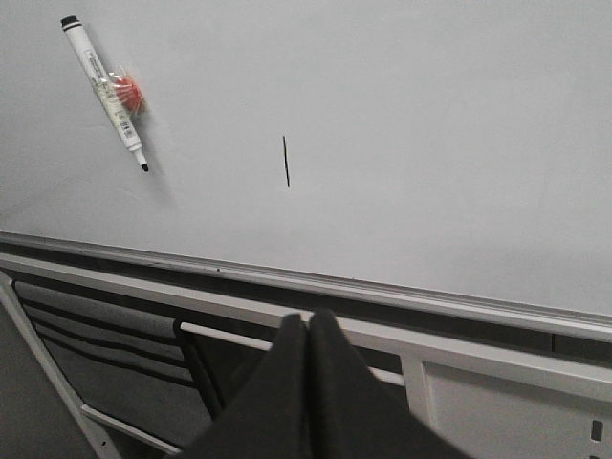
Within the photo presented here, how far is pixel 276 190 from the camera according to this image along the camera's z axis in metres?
0.387

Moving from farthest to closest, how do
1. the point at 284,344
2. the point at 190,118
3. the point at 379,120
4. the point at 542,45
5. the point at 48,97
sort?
the point at 48,97 > the point at 190,118 > the point at 379,120 > the point at 542,45 > the point at 284,344

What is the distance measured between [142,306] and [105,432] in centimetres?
59.2

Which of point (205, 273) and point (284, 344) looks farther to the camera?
point (205, 273)

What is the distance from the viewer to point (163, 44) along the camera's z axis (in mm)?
369

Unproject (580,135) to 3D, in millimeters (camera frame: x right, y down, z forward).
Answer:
(148, -46, 258)

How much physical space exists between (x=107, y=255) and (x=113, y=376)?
0.952 ft

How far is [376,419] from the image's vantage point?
2.73 inches

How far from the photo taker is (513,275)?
319 millimetres

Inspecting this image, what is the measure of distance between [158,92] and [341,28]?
0.182 meters

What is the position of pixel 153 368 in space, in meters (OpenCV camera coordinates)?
(-0.222, 0.212, 0.670)

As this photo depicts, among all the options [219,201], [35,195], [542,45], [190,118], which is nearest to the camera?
[542,45]

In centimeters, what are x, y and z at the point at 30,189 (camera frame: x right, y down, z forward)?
(-35.1, -3.7, 59.3)

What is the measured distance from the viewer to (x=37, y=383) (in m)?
1.017

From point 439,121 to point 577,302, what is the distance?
0.483 feet

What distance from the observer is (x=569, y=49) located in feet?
0.791

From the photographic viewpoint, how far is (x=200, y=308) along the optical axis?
53.3 cm

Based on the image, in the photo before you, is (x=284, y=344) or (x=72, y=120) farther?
(x=72, y=120)

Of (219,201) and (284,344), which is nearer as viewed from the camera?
(284,344)

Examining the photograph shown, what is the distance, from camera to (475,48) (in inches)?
10.31

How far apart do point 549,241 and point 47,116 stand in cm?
48.6

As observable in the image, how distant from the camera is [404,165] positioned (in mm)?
318

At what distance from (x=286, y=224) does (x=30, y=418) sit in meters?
0.948
